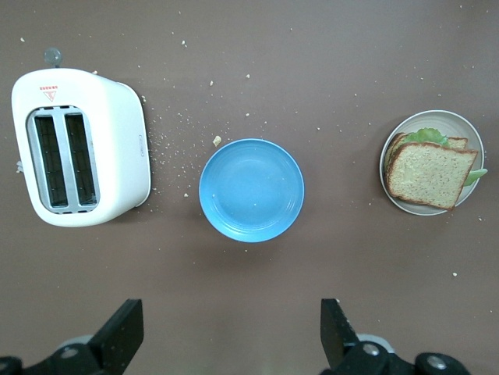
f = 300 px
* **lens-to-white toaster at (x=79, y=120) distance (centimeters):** 43
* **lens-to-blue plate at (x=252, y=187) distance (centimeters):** 59
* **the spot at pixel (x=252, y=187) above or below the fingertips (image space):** above
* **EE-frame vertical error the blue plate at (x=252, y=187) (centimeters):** 3 up
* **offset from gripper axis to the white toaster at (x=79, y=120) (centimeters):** 24 to the left and 14 up
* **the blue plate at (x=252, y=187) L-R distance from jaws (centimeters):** 1 to the right
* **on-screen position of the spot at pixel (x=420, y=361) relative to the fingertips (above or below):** below
